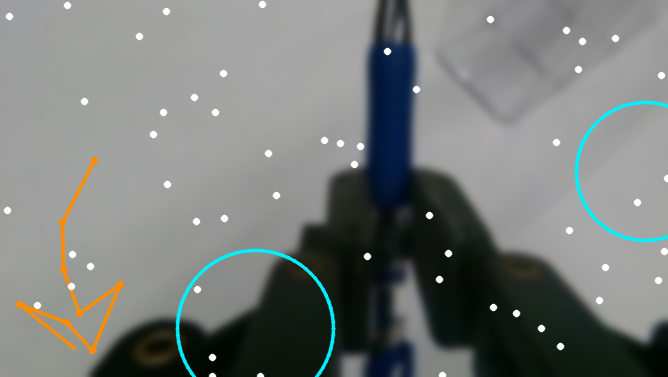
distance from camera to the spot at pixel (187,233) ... 19.8 cm
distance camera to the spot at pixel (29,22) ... 25.3 cm
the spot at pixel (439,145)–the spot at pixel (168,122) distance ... 14.0 cm
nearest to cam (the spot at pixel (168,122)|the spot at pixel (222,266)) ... the spot at pixel (222,266)
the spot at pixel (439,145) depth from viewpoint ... 20.7 cm
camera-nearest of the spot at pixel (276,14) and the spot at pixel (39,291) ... the spot at pixel (39,291)
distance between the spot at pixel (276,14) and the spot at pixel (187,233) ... 13.5 cm
